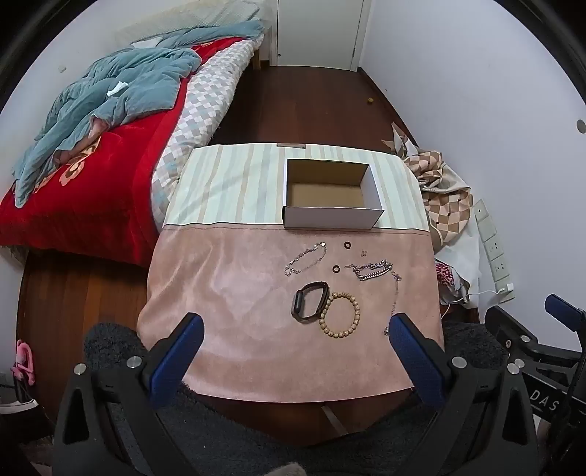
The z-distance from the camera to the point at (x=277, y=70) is 169 centimetres.
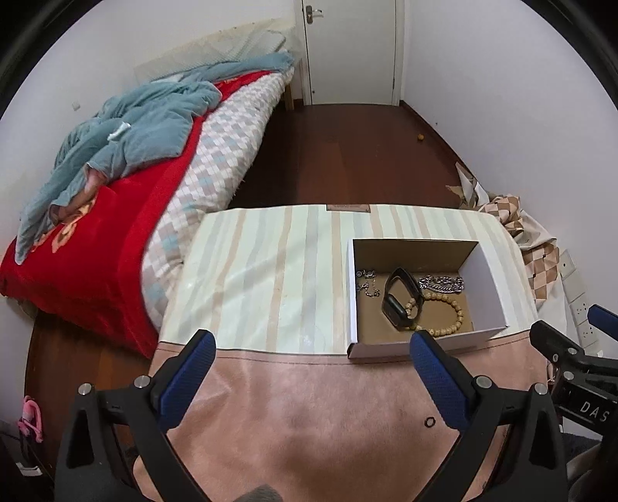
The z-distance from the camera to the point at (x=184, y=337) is 27 centimetres.
